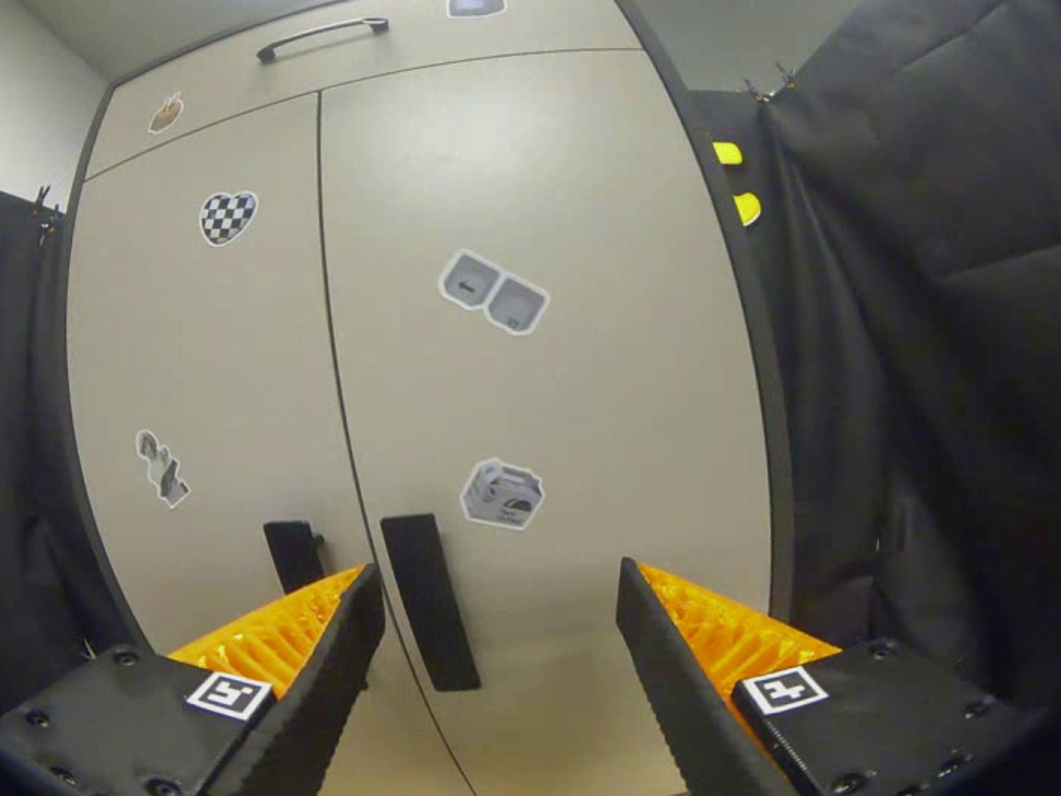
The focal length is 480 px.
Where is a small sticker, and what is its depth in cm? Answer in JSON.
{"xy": [504, 489], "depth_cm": 22.6}
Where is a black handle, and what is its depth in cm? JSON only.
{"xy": [411, 534], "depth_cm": 21.1}
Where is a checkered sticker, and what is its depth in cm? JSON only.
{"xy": [231, 208], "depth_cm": 23.0}
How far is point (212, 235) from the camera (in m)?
0.229
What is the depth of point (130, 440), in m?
0.224
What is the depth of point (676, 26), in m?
0.778
